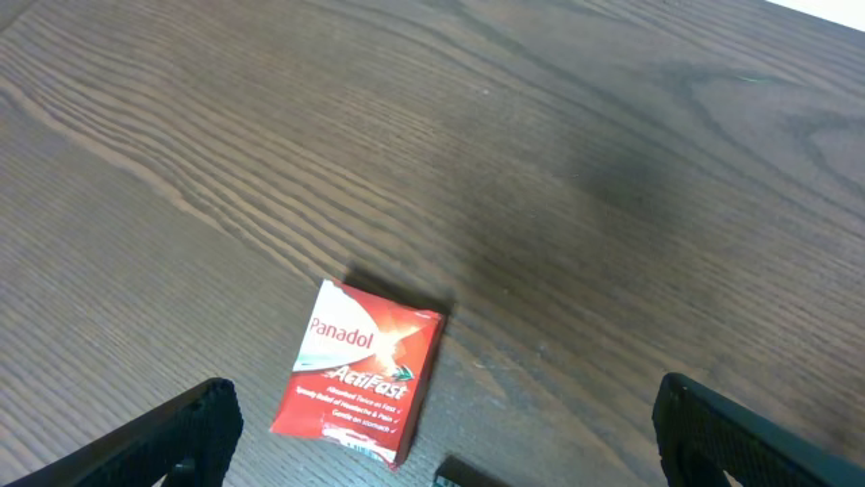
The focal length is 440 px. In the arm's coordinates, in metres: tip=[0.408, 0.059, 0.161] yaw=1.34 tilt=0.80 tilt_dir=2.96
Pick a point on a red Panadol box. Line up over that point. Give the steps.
Red Panadol box: pixel (353, 398)
Where the gripper would land: (447, 400)
Gap right in the image ≈ -0.048 m
Gap up in the image ≈ 0.001 m
Image right, in the arm's axes = (cos(yaw), sin(yaw)) = (cos(1.34), sin(1.34)) = (0.229, 0.973)
Image up, in the arm's axes = (-sin(yaw), cos(yaw)) = (-0.973, 0.229)
Move = gap right * image right + gap up * image up = -0.048 * (0.229, 0.973) + 0.001 * (-0.973, 0.229) = (-0.012, -0.046) m
Target = tip + move = (0.408, 0.059) + (-0.012, -0.046) = (0.396, 0.013) m
Distance to move = sqrt((-0.012)^2 + (-0.046)^2) = 0.048 m
Lined up to begin with (within 0.02 m)? 0.048 >= 0.02, so no
